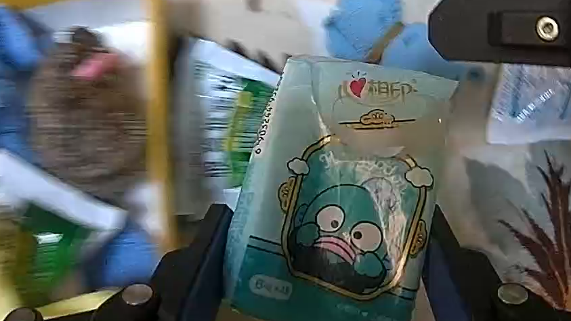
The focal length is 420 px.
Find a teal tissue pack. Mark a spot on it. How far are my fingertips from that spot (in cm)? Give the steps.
Where the fingertips would meet: pixel (325, 214), depth ≈ 13.1 cm
Teal tissue pack: pixel (328, 235), depth ≈ 10.2 cm
Forward = object depth − fingertip depth = 10.2 − 13.1 = -2.9 cm
Right of the fingertips ≈ 0.1 cm
Down from the fingertips ≈ -0.2 cm
Distance = √(forward² + right² + down²) = √((-2.9)² + 0.1² + (-0.2)²) = 2.9 cm
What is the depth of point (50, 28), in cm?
18.6
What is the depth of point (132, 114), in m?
0.157
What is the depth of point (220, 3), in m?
0.225
